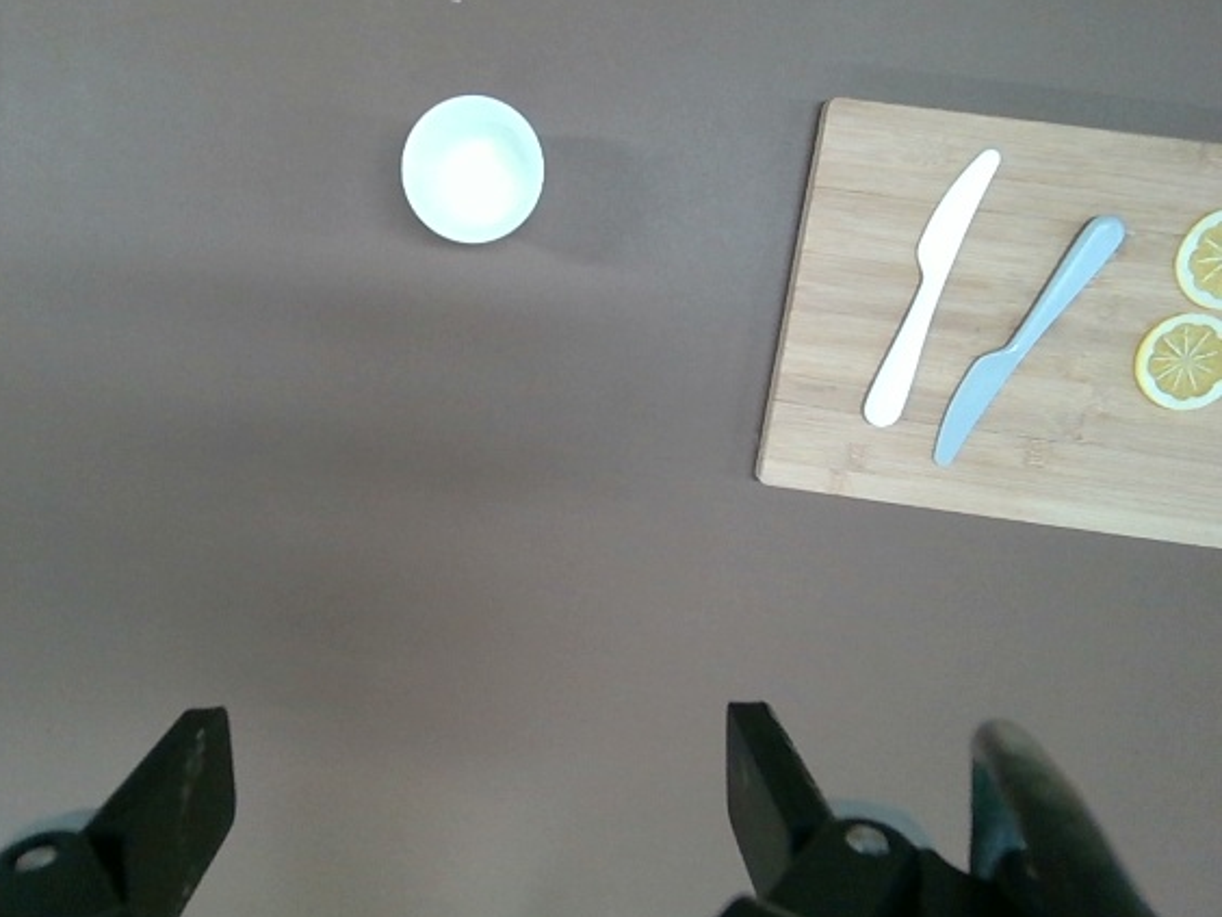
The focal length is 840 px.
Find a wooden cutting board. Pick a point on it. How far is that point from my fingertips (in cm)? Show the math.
Where the fingertips would meet: at (478, 716), depth ≈ 16.4 cm
Wooden cutting board: at (1071, 449), depth ≈ 51.9 cm
Forward = object depth - fingertip depth = 51.9 - 16.4 = 35.5 cm
Right of the fingertips ≈ 34.7 cm
Down from the fingertips ≈ -3.5 cm
Straight-line distance = sqrt(forward^2 + right^2 + down^2) = sqrt(35.5^2 + 34.7^2 + (-3.5)^2) = 49.8 cm
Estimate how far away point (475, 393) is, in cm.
55.2
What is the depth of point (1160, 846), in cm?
58.0
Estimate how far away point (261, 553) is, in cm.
58.3
